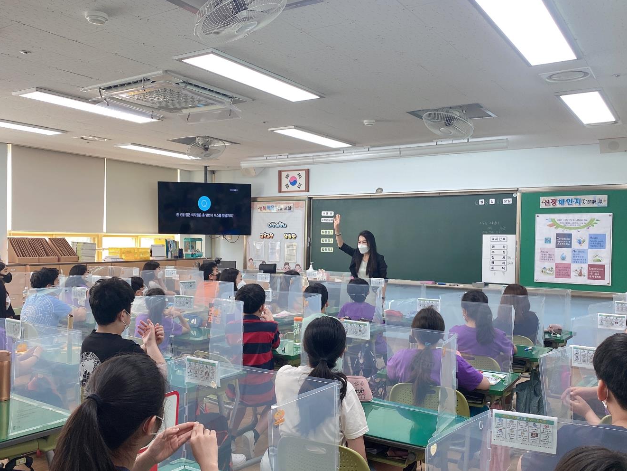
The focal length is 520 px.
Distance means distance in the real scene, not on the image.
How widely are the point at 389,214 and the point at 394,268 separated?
81 cm

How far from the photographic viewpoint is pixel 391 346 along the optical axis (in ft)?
10.4

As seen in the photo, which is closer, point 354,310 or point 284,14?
point 284,14

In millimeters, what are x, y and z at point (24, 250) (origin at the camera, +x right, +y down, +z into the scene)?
(-4135, 214, 7409)

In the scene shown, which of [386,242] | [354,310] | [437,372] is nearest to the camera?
[437,372]

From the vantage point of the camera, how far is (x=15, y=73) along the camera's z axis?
4.03 m

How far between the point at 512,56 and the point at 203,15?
214 centimetres

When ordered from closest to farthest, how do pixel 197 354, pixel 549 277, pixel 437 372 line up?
pixel 437 372
pixel 197 354
pixel 549 277

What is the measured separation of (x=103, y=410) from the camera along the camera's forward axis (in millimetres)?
1213

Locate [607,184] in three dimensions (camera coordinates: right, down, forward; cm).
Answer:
(353, -61, 641)

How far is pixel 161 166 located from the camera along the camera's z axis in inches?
378

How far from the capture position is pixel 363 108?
4978 mm

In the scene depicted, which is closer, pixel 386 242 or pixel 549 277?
pixel 549 277

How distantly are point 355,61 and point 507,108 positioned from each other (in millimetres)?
1955

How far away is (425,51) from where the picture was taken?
3.42 metres

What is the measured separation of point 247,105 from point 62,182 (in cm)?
462

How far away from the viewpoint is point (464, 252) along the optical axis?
7369 mm

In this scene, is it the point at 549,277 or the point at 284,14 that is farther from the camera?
the point at 549,277

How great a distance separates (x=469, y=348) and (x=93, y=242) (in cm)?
697

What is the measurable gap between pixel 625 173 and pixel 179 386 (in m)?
6.19

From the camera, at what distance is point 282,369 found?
2.37 m

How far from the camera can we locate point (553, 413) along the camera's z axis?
2.31 m

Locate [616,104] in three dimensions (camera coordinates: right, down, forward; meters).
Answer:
(2.62, -1.13, 4.63)
